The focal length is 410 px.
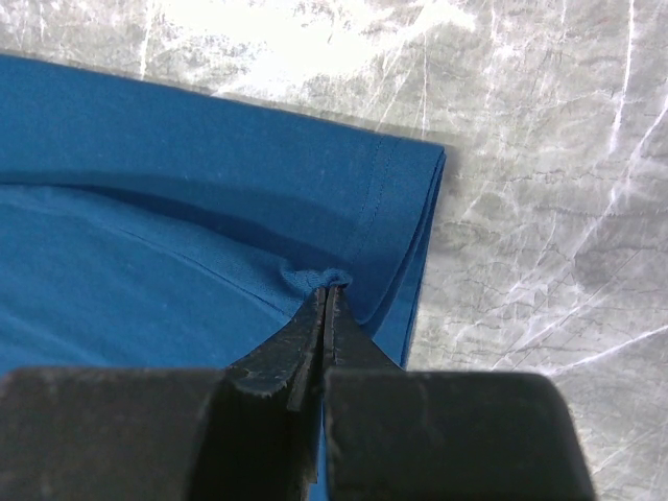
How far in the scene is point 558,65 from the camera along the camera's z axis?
155mm

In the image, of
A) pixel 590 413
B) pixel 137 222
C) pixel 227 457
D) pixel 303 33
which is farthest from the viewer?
pixel 137 222

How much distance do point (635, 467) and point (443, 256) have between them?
5.80 inches

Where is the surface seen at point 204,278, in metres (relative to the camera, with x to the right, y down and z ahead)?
(-0.078, 0.017, 0.232)

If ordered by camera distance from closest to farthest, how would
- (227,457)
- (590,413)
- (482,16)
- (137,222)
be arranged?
1. (227,457)
2. (482,16)
3. (590,413)
4. (137,222)

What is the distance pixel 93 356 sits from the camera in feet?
0.92

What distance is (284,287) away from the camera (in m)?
0.19

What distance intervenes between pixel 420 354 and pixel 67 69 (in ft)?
0.80

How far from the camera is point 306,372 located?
79 millimetres

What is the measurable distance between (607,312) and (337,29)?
0.566 ft

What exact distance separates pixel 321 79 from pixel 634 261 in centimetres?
15.6

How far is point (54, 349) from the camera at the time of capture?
0.930 ft

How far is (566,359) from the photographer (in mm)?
196

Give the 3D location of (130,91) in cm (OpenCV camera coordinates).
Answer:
(-10.9, -8.1, 21.0)

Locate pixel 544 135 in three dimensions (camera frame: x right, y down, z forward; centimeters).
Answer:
(8.2, -4.6, 16.5)

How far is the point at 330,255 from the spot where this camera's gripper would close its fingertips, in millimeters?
57

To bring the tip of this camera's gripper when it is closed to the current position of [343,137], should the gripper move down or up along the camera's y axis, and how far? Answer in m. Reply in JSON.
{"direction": "up", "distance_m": 0.069}

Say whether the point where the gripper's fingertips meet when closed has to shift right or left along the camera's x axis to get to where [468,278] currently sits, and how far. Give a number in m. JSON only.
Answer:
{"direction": "right", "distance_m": 0.066}

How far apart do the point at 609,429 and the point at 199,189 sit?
9.53 inches

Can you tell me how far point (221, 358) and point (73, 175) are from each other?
0.14m

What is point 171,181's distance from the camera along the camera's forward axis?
21.9cm

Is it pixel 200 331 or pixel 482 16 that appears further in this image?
pixel 200 331

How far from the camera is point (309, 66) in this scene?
0.597ft

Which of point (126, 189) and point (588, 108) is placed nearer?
point (588, 108)

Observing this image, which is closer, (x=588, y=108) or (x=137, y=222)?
(x=588, y=108)

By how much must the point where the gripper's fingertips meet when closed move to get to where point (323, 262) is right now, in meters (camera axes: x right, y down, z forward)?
(-0.004, -0.011, 0.057)

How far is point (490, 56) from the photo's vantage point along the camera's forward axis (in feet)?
0.53
